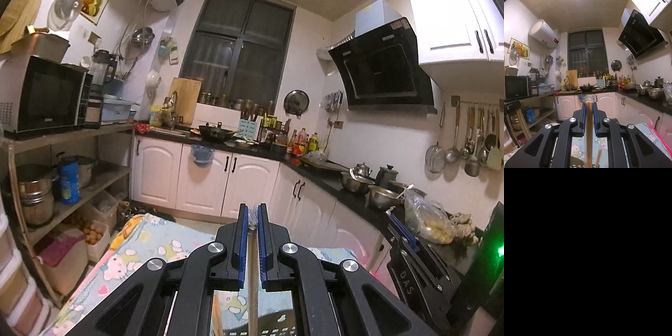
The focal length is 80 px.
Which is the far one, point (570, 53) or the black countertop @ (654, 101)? point (570, 53)
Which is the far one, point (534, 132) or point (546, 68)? point (546, 68)
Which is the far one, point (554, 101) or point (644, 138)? point (554, 101)
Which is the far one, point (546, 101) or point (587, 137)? point (546, 101)
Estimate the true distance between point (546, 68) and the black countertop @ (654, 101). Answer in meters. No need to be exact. 2.14 m
